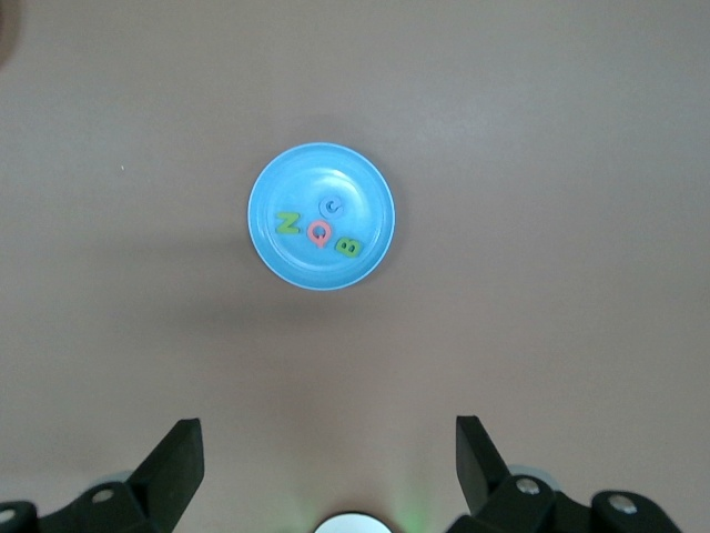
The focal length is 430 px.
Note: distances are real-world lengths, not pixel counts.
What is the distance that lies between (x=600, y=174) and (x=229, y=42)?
52.6 cm

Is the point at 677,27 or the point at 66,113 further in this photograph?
the point at 66,113

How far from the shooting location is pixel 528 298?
61.9cm

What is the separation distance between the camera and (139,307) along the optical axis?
642 mm

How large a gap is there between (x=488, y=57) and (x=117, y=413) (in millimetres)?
762

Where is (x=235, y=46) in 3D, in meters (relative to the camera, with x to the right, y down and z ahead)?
(-0.159, -0.291, 0.558)

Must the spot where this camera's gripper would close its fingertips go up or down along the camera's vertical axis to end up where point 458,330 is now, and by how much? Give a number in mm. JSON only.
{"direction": "down", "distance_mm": 32}

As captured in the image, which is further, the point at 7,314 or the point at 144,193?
the point at 7,314

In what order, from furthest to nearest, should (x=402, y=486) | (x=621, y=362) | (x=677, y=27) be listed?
(x=402, y=486) > (x=621, y=362) > (x=677, y=27)

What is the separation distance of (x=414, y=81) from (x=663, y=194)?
14.71 inches

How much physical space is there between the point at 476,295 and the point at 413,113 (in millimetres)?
269

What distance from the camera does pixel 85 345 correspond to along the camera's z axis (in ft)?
2.16

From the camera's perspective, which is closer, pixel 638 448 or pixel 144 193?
pixel 144 193

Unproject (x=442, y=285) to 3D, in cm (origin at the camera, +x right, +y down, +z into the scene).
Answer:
(12.2, 2.5, 61.9)

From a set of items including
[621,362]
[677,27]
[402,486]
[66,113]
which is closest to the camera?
[677,27]

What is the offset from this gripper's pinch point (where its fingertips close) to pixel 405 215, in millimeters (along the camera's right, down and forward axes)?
(78, -133, 435)

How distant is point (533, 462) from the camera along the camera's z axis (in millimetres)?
677

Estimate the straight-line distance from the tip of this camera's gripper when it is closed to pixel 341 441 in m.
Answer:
0.56

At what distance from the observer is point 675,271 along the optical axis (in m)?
0.60

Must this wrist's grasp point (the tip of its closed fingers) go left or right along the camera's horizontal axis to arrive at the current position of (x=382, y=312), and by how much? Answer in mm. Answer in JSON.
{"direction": "right", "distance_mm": 47}

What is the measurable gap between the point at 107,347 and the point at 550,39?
0.77 m

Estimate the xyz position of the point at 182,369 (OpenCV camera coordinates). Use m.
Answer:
(-0.271, 0.156, 0.661)

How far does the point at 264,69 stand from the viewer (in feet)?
1.85

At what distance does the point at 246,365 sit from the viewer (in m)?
0.66

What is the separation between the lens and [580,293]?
615mm

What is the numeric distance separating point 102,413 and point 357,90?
2.076 feet

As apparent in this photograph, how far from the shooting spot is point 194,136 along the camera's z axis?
0.58 metres
